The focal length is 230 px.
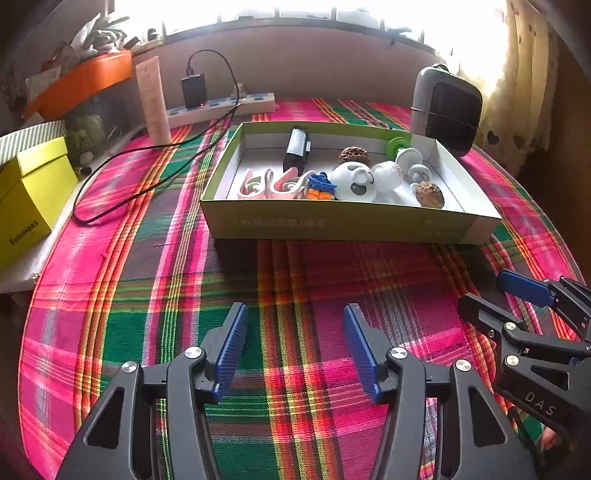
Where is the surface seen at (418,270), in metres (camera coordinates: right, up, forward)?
(0.087, -0.014, 0.143)

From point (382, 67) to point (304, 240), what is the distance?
58.9cm

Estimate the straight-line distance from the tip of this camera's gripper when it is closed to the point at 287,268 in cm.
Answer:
2.7

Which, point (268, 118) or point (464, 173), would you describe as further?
point (268, 118)

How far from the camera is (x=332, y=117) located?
0.340 meters

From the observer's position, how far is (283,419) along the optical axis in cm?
8.8

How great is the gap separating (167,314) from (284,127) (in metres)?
0.215

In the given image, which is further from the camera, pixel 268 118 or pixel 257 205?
pixel 268 118

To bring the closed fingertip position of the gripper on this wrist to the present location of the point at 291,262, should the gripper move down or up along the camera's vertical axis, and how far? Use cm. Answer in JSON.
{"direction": "up", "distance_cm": 2.7}

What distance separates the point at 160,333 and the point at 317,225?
0.395ft

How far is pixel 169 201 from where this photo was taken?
189 mm

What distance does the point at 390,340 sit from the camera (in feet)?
0.372

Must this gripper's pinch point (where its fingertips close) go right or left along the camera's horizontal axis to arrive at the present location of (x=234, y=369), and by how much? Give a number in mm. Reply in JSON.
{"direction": "left", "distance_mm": 25}

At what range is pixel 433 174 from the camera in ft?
0.743

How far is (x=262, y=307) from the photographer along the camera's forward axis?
0.127 m

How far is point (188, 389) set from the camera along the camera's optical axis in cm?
5.6

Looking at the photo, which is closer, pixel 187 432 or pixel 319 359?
pixel 187 432

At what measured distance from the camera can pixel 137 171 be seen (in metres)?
0.233

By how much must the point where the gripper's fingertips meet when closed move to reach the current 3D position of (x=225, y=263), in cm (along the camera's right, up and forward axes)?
(-4.6, 2.6, 1.5)

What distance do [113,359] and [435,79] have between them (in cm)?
43.0

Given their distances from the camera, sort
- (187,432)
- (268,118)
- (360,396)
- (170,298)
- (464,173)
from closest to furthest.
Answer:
(187,432)
(360,396)
(170,298)
(464,173)
(268,118)

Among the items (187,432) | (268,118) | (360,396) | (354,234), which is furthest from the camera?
(268,118)

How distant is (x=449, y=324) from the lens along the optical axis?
0.384 ft

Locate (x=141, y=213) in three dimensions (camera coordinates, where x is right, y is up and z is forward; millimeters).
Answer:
(-148, 35, 180)

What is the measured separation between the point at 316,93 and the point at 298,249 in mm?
506

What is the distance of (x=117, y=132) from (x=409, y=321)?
60.4 cm

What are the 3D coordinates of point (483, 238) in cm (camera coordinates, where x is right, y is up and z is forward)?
(16.7, 1.1, 15.2)
